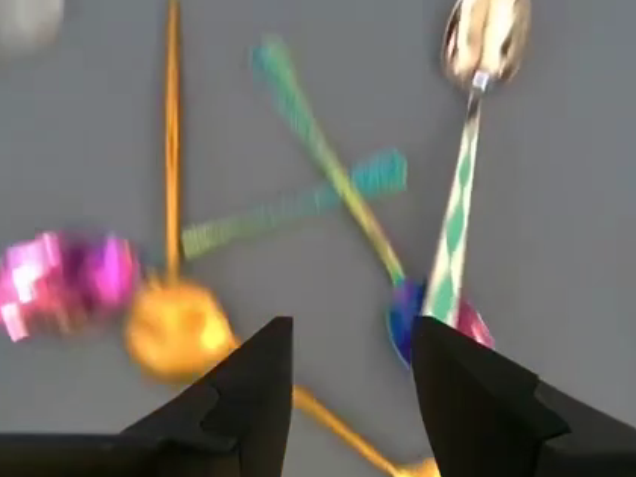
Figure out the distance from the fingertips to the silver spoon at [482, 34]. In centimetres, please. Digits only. 20.2
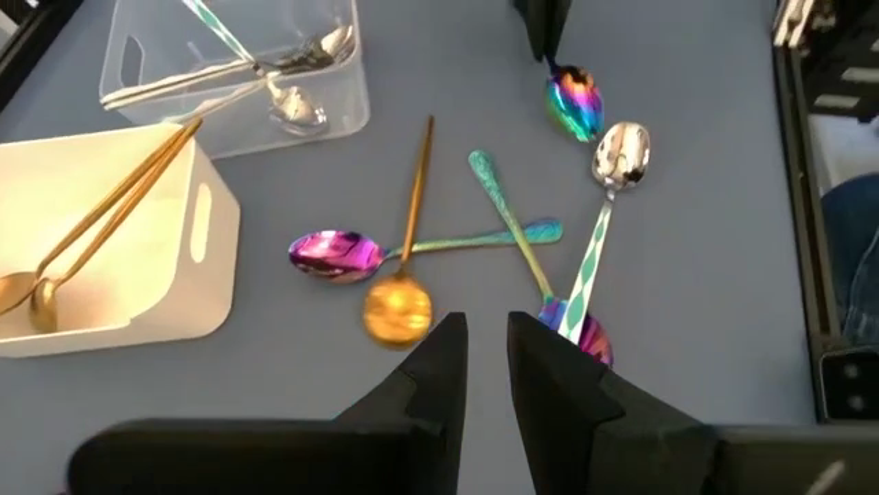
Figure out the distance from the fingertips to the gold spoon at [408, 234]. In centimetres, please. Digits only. 24.2
